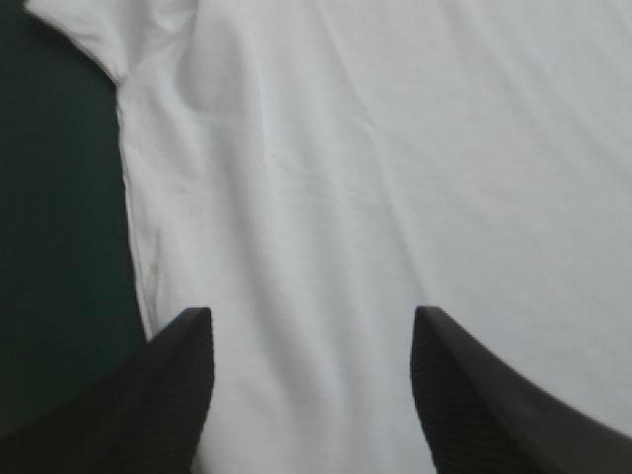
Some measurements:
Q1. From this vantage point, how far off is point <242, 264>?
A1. 246 mm

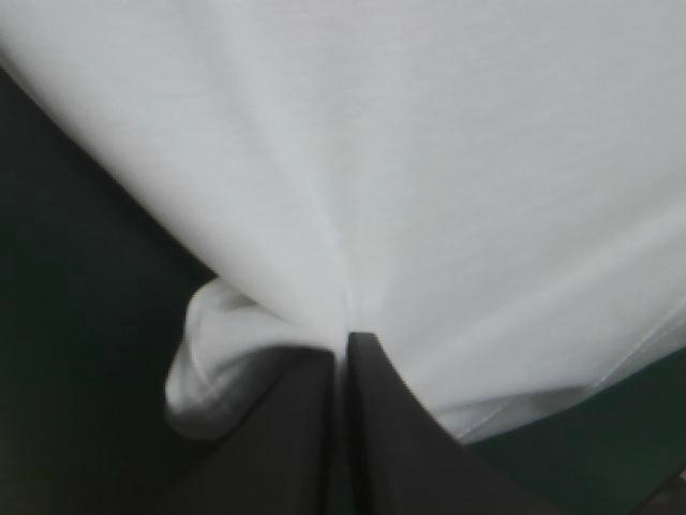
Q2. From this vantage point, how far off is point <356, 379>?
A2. 95 mm

